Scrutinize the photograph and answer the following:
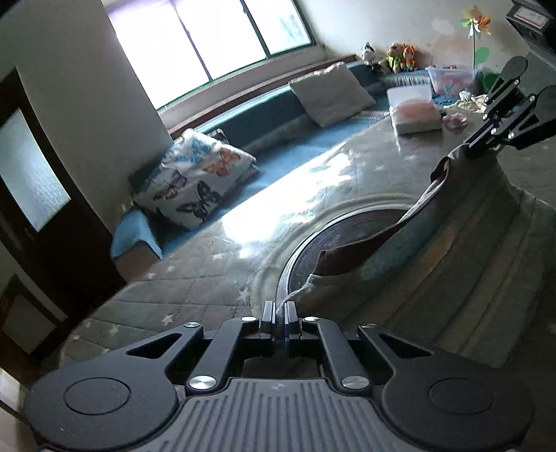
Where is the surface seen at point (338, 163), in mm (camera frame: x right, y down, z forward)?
(127, -134, 539)

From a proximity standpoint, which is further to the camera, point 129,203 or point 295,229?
point 129,203

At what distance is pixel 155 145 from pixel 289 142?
3.188 feet

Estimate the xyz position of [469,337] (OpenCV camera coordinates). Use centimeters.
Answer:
(17.4, 9.7, 17.4)

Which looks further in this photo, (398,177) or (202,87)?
(202,87)

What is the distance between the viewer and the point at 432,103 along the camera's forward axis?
0.501 metres

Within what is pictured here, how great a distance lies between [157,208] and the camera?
1376mm

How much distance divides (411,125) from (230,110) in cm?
186.7

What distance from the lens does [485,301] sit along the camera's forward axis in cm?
18.9

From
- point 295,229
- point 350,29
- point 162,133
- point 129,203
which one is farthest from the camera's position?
point 350,29

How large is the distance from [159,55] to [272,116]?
4.648 ft

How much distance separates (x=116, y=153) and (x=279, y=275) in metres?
1.747

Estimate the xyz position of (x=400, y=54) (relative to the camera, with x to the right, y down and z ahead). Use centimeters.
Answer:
(108.1, -156.5, 179.9)

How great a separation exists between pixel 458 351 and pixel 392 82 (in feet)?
7.952

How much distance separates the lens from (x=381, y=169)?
0.459m

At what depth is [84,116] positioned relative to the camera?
1329mm

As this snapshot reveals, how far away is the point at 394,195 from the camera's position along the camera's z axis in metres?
0.387

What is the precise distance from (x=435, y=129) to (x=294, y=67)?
2.505m

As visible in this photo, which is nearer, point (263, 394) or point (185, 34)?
point (263, 394)

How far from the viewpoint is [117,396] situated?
4.6 cm

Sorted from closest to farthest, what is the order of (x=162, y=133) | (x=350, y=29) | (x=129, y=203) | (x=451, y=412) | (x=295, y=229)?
(x=451, y=412) → (x=295, y=229) → (x=129, y=203) → (x=162, y=133) → (x=350, y=29)

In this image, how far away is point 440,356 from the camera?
0.062m

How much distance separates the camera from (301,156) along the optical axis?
1.566 meters
